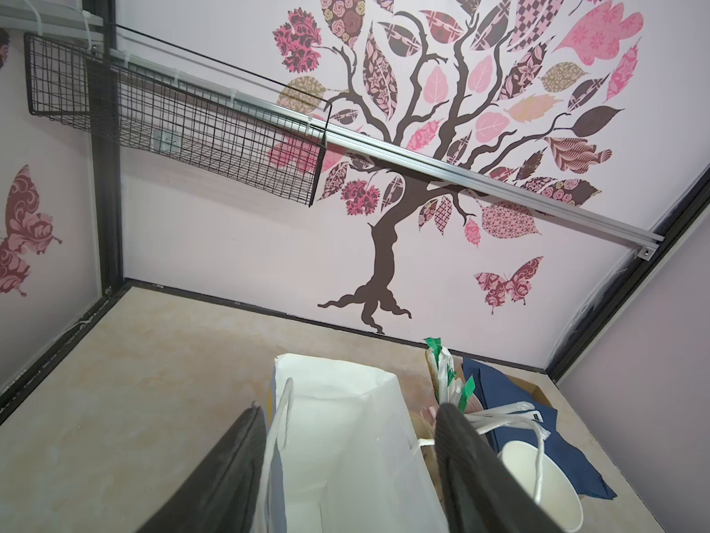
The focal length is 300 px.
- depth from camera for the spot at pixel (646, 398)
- Around 0.735 meters.
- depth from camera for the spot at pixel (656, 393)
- Around 0.720 meters.
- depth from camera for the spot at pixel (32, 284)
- Around 0.457 meters.
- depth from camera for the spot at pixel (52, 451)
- Around 0.377 meters.
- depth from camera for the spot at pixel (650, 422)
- Around 0.721 meters.
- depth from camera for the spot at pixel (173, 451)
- Around 0.423 meters.
